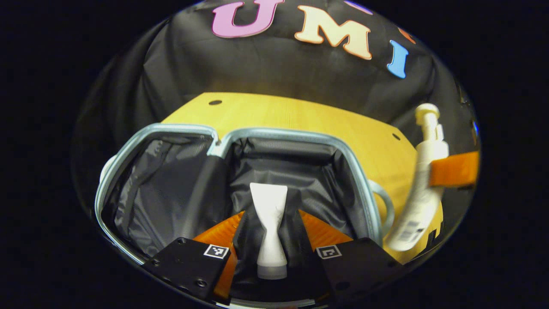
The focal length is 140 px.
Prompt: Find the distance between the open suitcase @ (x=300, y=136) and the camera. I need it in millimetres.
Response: Looks like 240 mm.

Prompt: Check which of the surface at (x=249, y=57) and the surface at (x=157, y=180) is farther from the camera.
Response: Looks like the surface at (x=249, y=57).

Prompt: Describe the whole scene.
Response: A gripper with orange fingers is at the bottom of a round fisheye view, with a white tube-like item between its fingers. Beyond it, an open case with a dark lining and a pale rim sits on a light wooden table, with a whitish object with an orange part off to the right. Behind the table is a black cloth with colourful letters on it.

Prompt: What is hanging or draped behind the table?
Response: Black cloth with colourful letters

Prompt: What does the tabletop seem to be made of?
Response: It seems to be made of light-coloured wood or a wood-look material.

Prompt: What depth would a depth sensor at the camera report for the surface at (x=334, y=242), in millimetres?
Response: Around 71 mm.

